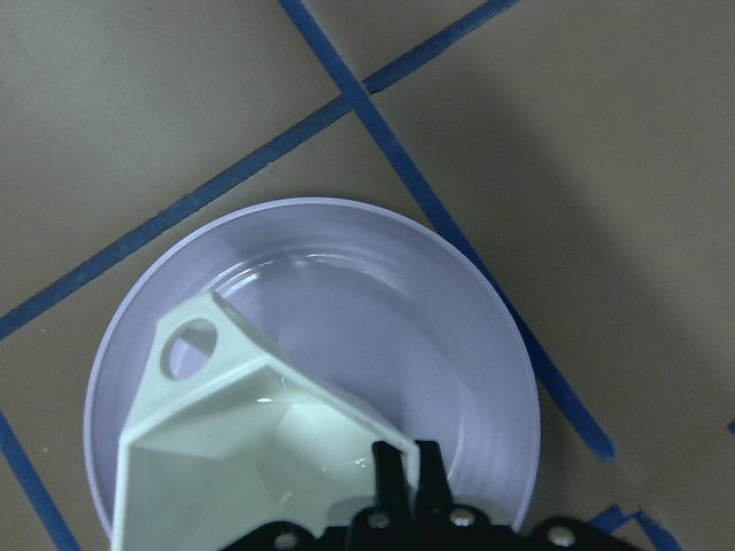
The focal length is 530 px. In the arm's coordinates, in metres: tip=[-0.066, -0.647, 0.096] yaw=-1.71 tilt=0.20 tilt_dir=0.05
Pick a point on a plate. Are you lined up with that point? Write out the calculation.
Plate: at (376, 309)
Spot straight below the gripper: (404, 417)
Error right in the image ≈ -0.013 m
Error up in the image ≈ 0.051 m
Image right, in the arm's axes = (cos(yaw), sin(yaw)) = (cos(-1.71), sin(-1.71)) = (-0.139, -0.990)
Image up, in the arm's axes = (-sin(yaw), cos(yaw)) = (0.990, -0.139)
Move = error right × image right + error up × image up = -0.013 × (-0.139, -0.990) + 0.051 × (0.990, -0.139) = (0.052, 0.006) m
Target = tip + move = (-0.066, -0.647) + (0.052, 0.006) = (-0.014, -0.641) m
Length of the move = √(0.052² + 0.006²) = 0.052 m
Lined up (within 0.02 m)? 0.052 ≥ 0.02, so no
